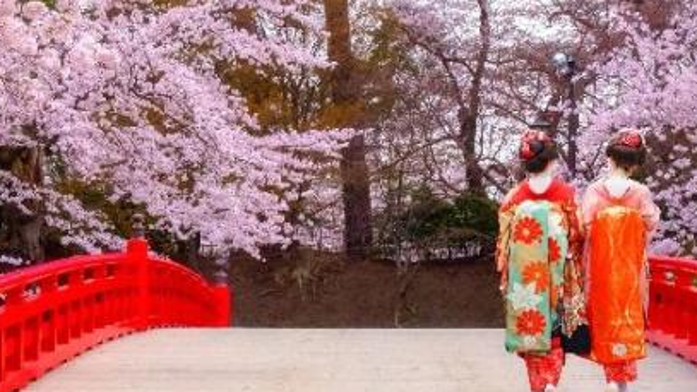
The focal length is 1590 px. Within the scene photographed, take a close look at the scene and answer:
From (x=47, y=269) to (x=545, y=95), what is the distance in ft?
64.0

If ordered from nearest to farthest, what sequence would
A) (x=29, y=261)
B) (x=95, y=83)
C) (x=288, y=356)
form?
(x=288, y=356) → (x=95, y=83) → (x=29, y=261)

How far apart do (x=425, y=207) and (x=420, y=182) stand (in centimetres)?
86

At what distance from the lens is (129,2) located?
70.4 feet

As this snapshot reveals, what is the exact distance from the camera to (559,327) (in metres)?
9.14

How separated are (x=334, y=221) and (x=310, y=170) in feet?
13.8

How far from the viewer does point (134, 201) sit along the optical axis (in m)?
20.8

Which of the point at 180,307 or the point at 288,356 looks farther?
the point at 180,307

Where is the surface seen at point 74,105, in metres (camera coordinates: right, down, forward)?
(-2.88, -0.96, 16.73)

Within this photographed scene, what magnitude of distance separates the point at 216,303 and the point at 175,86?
5.63m

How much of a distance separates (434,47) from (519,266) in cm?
2119

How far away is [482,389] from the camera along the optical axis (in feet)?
34.2

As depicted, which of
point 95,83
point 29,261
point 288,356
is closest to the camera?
point 288,356

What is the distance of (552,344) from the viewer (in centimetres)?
912

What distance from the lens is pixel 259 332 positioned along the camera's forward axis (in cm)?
1622

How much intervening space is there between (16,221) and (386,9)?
1144 cm

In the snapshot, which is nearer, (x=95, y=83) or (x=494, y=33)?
(x=95, y=83)

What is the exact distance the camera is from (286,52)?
847 inches

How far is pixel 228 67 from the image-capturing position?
1035 inches

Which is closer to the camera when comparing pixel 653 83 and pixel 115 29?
pixel 115 29

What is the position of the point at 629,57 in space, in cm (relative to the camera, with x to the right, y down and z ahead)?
(425, -210, 2400)

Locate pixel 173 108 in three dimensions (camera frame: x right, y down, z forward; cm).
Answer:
(-190, -95, 1732)

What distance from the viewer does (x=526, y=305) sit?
905cm
